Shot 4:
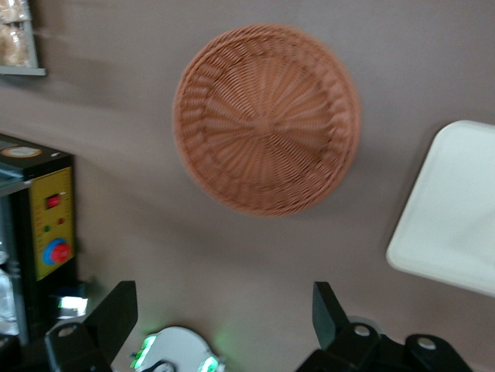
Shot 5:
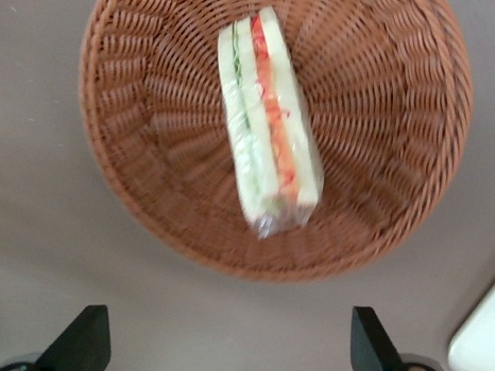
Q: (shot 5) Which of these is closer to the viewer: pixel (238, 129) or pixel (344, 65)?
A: pixel (238, 129)
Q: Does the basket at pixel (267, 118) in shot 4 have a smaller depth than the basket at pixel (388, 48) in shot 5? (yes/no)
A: no
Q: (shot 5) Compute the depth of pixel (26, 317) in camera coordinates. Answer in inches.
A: roughly 20.8 inches
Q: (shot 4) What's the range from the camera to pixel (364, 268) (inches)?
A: roughly 22.1 inches
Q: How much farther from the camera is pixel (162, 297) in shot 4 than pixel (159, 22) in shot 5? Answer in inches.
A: 14.7 inches
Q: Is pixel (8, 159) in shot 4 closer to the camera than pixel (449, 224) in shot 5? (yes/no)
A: no
